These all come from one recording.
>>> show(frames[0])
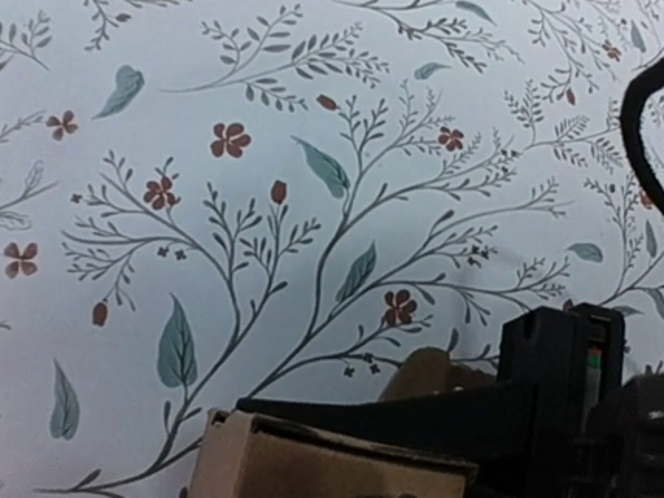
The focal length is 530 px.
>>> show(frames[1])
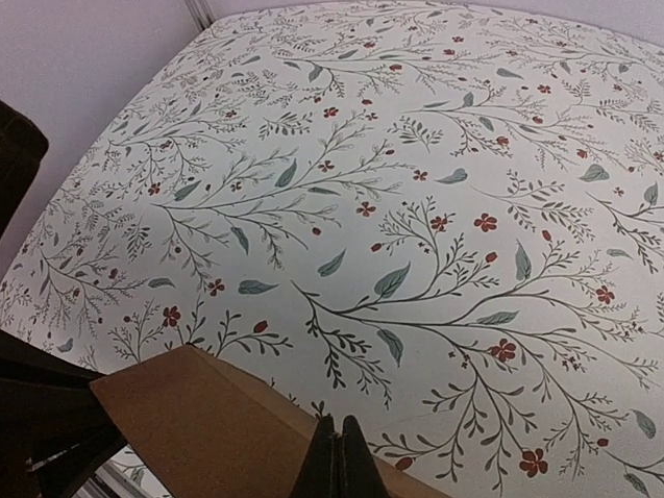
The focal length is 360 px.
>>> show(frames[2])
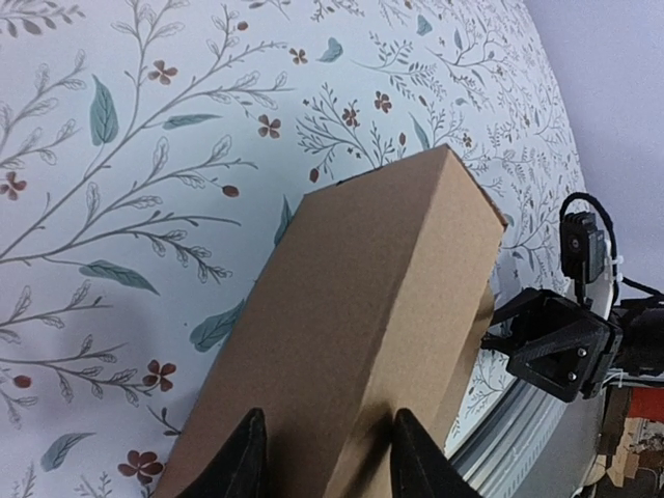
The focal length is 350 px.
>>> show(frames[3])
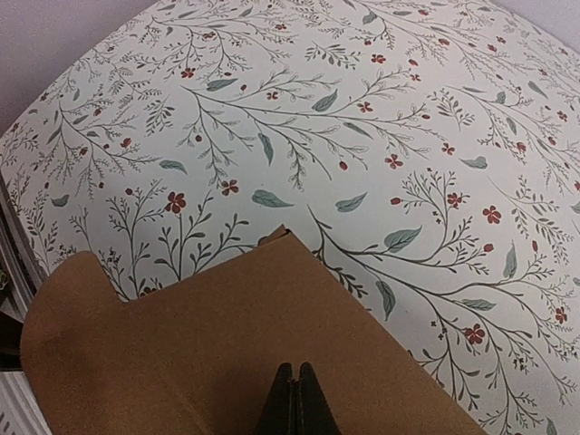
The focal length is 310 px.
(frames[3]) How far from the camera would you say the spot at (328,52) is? The depth is 30 cm.
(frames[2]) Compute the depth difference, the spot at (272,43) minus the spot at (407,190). About 7 cm further away.
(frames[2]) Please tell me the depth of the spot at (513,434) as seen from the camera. I'd say 31 cm.
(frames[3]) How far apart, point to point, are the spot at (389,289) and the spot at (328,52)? The distance is about 25 cm.
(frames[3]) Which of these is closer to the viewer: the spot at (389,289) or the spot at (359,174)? The spot at (389,289) is nearer.
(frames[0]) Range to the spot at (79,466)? It's about 16 cm away.
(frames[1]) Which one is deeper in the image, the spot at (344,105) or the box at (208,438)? The spot at (344,105) is farther.
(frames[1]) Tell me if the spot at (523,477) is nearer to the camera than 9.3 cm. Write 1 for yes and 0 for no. 0
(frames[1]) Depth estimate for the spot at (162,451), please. Maybe 10 cm.
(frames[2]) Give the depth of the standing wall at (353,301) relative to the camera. Roughly 11 cm from the viewpoint.
